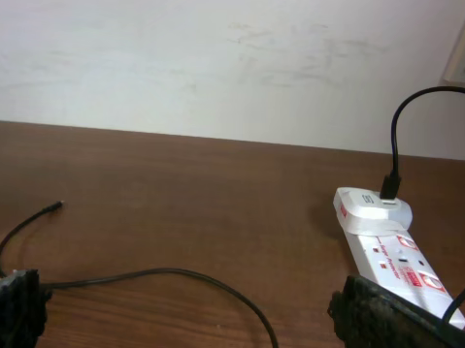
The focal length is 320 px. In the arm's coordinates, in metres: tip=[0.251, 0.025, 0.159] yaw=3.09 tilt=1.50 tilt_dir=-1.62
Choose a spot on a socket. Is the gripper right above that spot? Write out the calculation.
Socket: at (390, 252)
Going straight down, the gripper lands: below the image
Gap right in the image ≈ 0.203 m
Gap up in the image ≈ 0.176 m
Image right, in the arm's axes = (cos(yaw), sin(yaw)) = (cos(3.09), sin(3.09)) = (-0.999, 0.052)
Image up, in the arm's axes = (-sin(yaw), cos(yaw)) = (-0.052, -0.999)
Move = gap right × image right + gap up × image up = 0.203 × (-0.999, 0.052) + 0.176 × (-0.052, -0.999) = (-0.212, -0.165) m
Target = tip + move = (0.251, 0.025) + (-0.212, -0.165) = (0.039, -0.140) m
Distance to move = √((-0.212)² + (-0.165)²) = 0.269 m
Lined up (within 0.02 m)? 0.269 ≥ 0.02, so no
